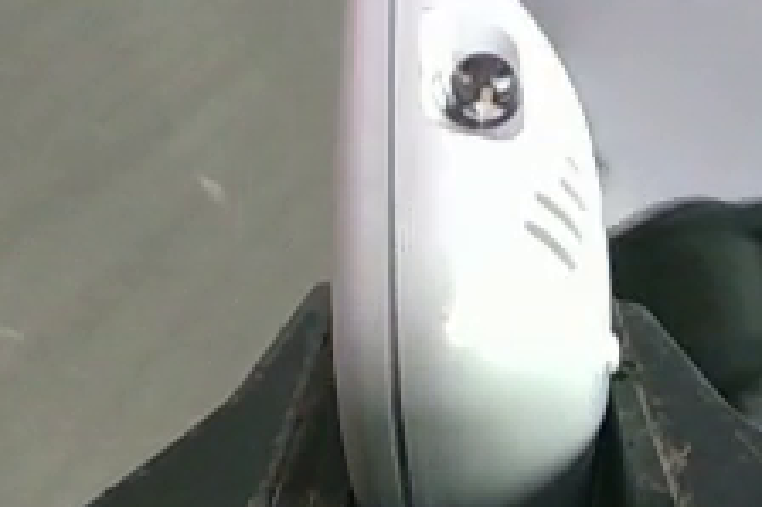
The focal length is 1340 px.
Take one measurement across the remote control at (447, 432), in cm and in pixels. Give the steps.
Physical size ≈ 1.9 cm
Endpoints: (341, 432), (597, 432)
Size in pixels = 597 - 341 = 256 px
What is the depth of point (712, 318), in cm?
47.9
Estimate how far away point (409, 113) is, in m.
0.09
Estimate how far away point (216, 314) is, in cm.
41.3
